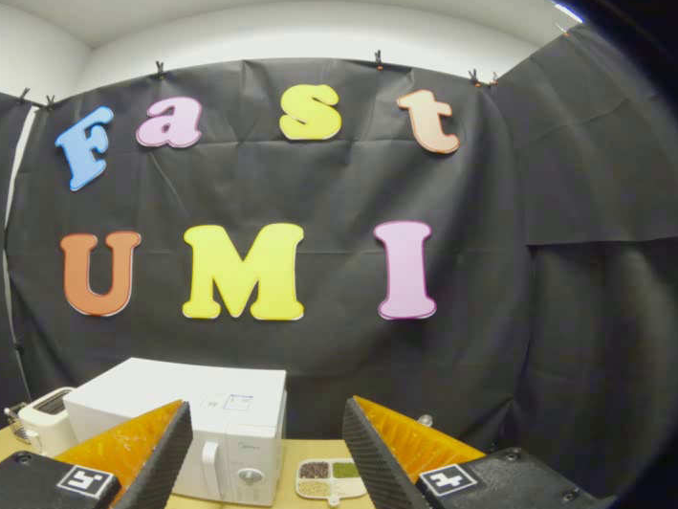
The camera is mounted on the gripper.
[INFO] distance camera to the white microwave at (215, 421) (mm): 389
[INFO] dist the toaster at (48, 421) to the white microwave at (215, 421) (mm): 386
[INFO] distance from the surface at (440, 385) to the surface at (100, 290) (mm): 1138
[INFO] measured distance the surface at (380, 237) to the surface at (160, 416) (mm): 821
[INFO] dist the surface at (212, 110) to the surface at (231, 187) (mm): 352
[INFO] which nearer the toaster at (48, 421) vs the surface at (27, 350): toaster at (48, 421)
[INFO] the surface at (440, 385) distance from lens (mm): 842
